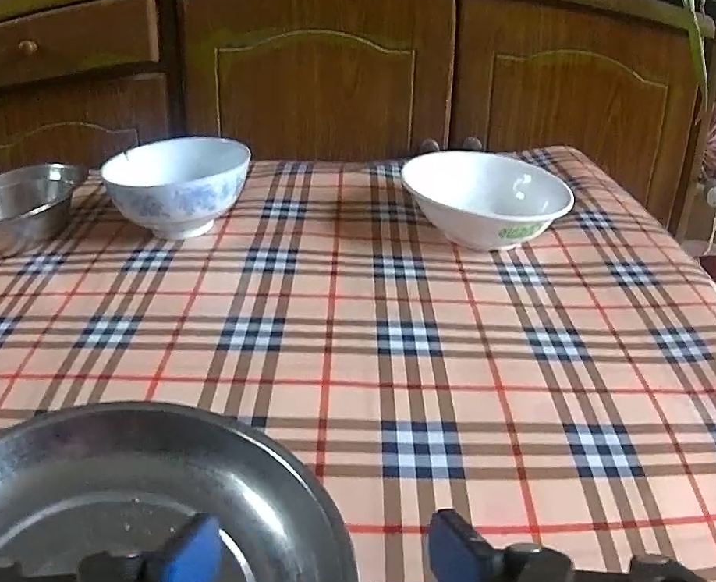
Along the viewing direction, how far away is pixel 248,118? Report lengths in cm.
~78.4 cm
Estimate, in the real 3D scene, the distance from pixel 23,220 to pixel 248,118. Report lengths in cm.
~41.1 cm
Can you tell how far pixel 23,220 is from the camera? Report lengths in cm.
~43.6 cm
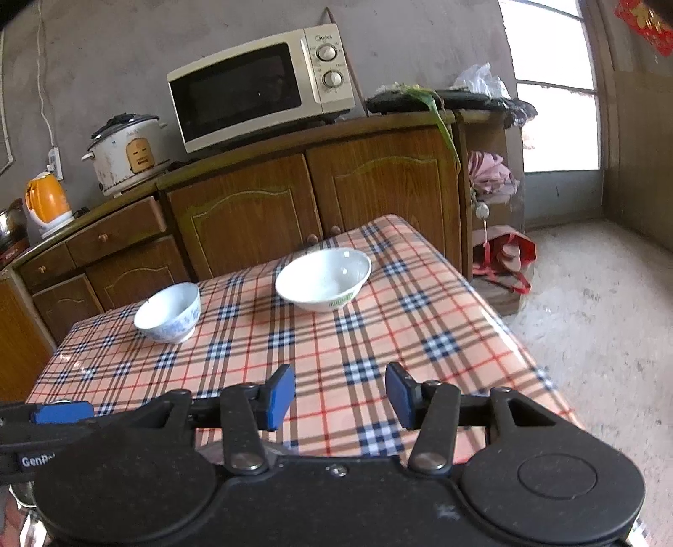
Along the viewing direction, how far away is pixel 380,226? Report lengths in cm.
~69.2 cm
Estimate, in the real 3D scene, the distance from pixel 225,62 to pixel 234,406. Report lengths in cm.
~84.1 cm
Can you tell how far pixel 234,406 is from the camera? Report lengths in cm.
~8.0 cm
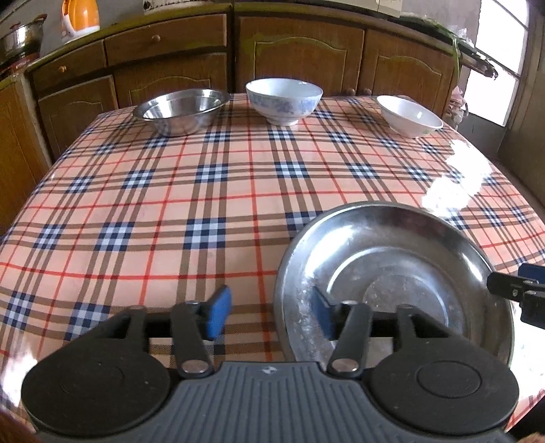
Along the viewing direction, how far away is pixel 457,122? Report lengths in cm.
~68.7 cm
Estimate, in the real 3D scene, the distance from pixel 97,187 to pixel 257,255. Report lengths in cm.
~24.3 cm
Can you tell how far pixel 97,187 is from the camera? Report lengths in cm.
~28.1 cm
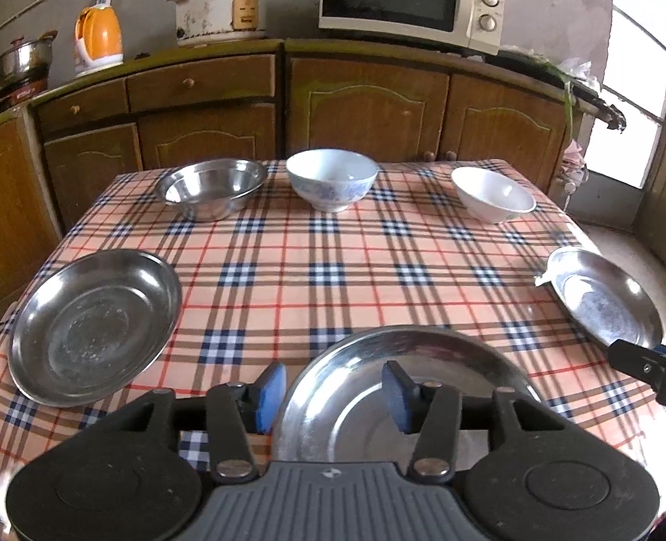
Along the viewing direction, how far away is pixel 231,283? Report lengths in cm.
~35.2 cm
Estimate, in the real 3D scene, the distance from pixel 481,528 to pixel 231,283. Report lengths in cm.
~34.3 cm
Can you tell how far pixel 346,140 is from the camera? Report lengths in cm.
~75.4 cm
